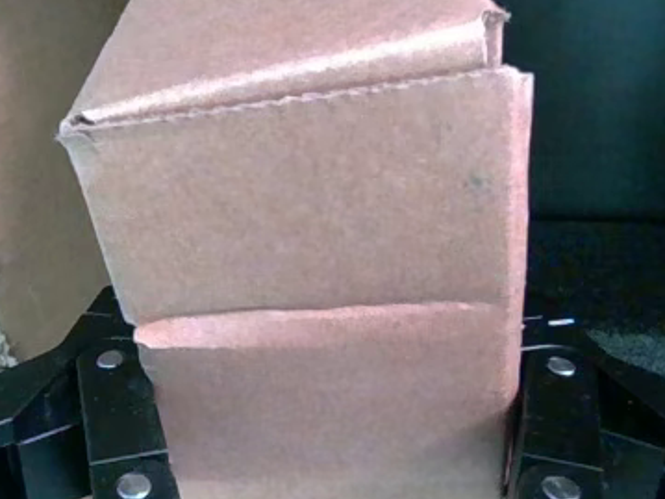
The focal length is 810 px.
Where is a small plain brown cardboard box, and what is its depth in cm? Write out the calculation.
Pixel: (297, 125)
Opposite edges: (93, 217), (525, 217)
Size in pixels = 525 − 93 = 432 px
Real size ≈ 6.0 cm
Depth = focal length × real size / size in pixels = 810 × 6.0 / 432 = 11.2 cm
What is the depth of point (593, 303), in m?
0.354
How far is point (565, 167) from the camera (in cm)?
40.1
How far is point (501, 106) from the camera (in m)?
0.101
